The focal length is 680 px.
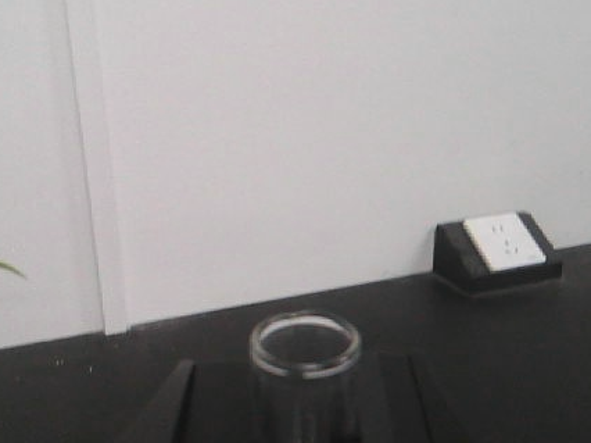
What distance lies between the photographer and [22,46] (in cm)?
66.9

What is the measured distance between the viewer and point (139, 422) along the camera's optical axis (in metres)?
0.096

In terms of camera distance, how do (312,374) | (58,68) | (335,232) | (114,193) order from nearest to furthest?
(312,374) < (58,68) < (114,193) < (335,232)

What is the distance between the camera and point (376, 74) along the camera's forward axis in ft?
2.697

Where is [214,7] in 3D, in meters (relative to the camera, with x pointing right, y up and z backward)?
(-0.085, 0.225, -0.729)

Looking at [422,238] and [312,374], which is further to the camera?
[422,238]

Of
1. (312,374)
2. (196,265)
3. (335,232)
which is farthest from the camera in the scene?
(335,232)

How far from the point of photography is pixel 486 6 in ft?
2.793

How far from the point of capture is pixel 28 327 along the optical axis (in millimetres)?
748

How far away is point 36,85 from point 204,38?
6.97 inches

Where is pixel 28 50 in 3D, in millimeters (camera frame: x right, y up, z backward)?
(-258, 165, -671)

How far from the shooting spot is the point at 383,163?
86.0cm

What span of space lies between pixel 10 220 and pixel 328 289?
1.270ft

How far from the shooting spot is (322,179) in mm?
835

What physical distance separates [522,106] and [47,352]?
0.662 metres

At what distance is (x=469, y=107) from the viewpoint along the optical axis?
0.885 metres

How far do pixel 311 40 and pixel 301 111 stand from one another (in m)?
0.080

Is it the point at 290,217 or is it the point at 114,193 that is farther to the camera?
the point at 290,217

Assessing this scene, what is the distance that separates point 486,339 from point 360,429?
699mm

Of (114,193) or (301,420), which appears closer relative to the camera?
(301,420)

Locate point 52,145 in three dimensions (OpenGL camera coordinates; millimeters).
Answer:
(-248, 78, -704)

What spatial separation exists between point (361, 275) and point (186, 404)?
805mm

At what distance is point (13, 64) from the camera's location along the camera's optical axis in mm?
670
